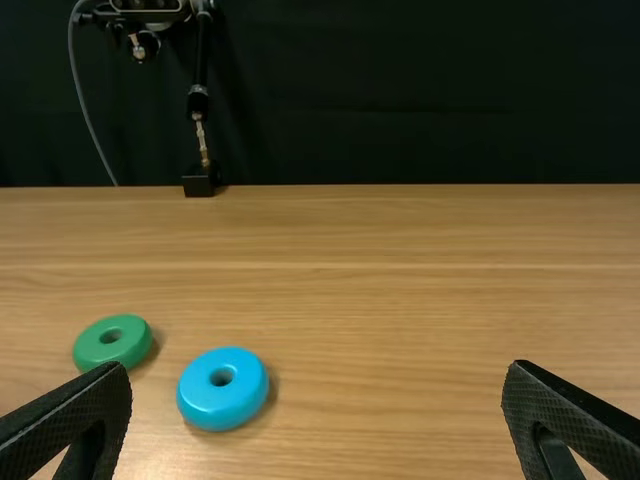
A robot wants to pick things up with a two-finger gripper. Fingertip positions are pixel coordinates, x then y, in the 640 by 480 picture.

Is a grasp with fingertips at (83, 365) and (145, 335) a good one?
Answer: No

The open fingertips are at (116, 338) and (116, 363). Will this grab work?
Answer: No

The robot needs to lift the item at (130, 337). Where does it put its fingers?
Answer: [[61, 373], [163, 328]]

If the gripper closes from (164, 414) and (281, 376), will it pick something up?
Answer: Yes

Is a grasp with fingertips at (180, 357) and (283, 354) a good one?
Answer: No

